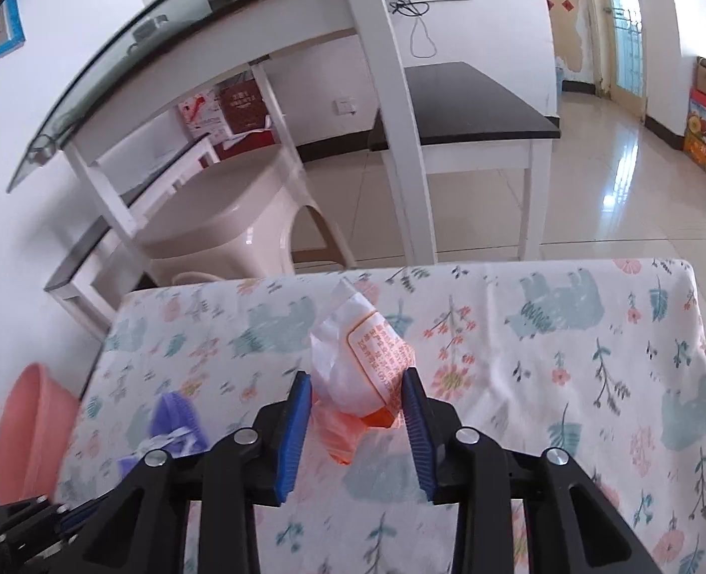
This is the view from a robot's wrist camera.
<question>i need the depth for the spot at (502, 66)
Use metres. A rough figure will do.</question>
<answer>From the viewpoint of this photo, the spot at (502, 66) is 1.07 meters away.</answer>
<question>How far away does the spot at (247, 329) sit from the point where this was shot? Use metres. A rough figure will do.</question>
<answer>In camera coordinates, the spot at (247, 329) has a depth of 0.19 meters.</answer>
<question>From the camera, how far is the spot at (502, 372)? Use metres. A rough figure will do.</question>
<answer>From the viewpoint of this photo, the spot at (502, 372) is 0.13 meters away.</answer>
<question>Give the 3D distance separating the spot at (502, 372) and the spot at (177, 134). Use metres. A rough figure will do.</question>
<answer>Taking depth into account, the spot at (502, 372) and the spot at (177, 134) are 1.78 meters apart.</answer>
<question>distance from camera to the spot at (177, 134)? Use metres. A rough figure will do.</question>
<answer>The z-distance from the camera to the spot at (177, 134) is 1.32 meters.</answer>
